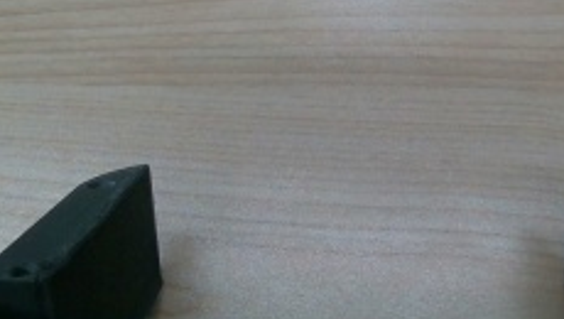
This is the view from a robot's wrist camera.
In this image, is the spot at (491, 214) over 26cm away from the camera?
No
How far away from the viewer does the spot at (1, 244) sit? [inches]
~4.4in
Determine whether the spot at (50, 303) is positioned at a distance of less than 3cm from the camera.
No
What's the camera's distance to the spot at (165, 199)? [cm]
~11.4cm
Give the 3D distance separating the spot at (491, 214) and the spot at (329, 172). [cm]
~3.5cm
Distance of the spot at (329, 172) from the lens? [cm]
~11.5cm
